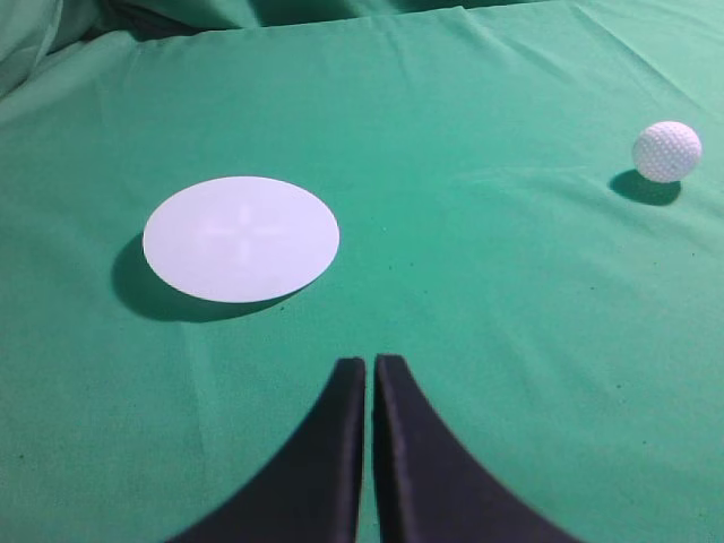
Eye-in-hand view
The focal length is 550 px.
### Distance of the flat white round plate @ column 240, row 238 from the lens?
34.5 cm

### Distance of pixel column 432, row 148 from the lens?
43.1 cm

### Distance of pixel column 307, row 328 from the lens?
29.6 cm

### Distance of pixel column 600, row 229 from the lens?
34.5 cm

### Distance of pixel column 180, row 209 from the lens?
36.2 cm

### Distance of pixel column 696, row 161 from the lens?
35.9 cm

